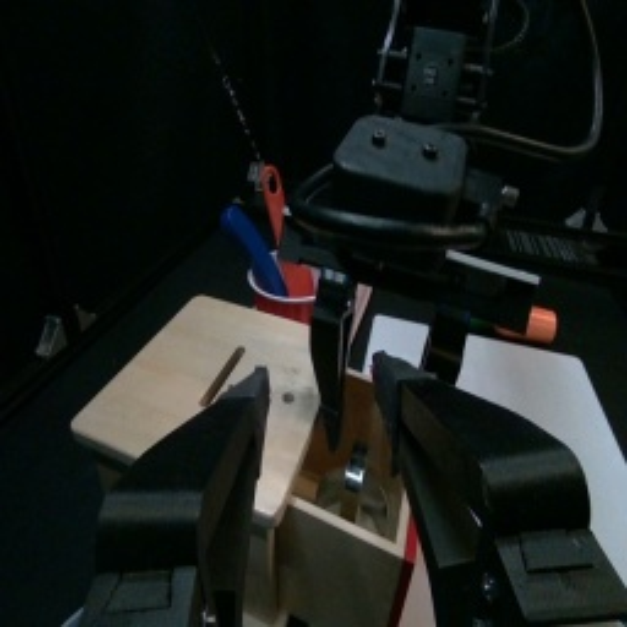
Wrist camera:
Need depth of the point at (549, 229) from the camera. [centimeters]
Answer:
67.8 centimeters
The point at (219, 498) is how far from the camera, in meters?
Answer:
0.082 meters
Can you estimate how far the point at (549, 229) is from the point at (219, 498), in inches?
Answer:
29.8 inches
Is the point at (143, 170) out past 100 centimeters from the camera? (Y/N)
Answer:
N
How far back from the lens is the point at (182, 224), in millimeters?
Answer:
504 millimeters
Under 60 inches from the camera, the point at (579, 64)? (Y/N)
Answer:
Y
